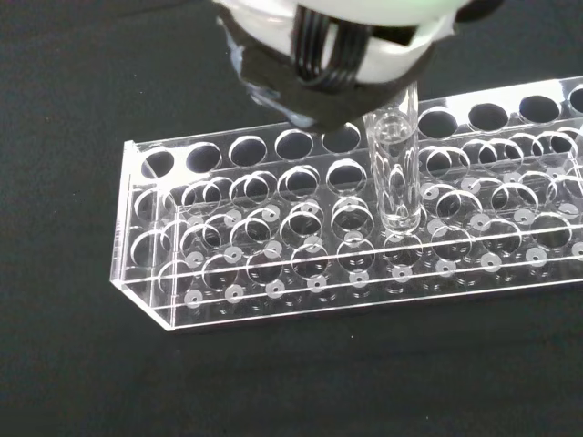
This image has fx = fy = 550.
1. Given the spot at [59, 227] and the spot at [172, 184], return the one farther from the camera.
the spot at [59, 227]
2. From where this photo was taken, how far away is the spot at [527, 25]?
38.2 centimetres
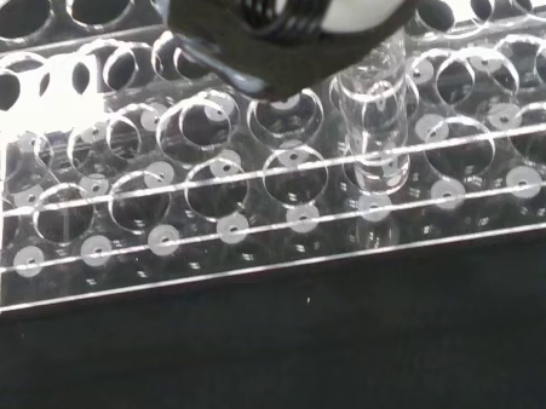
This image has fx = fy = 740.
3. From where this photo was taken, how far away is the spot at [188, 378]?
23.4 centimetres
